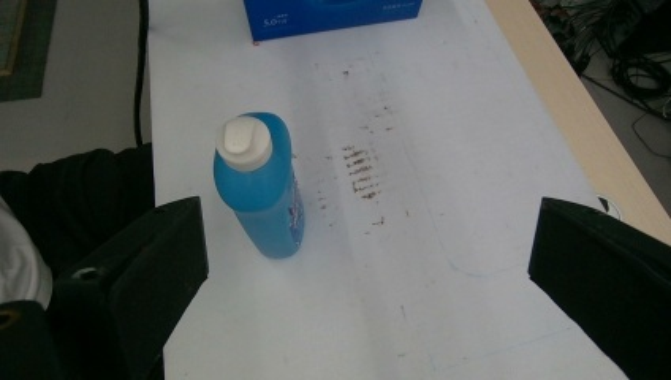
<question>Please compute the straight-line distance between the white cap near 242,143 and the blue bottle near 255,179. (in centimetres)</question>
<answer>3.0 cm.</answer>
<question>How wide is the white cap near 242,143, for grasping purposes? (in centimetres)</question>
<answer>3.2 cm.</answer>
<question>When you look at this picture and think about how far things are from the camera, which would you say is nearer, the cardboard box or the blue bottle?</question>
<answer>The blue bottle.</answer>
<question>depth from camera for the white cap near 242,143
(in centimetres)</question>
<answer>19.4 cm.</answer>
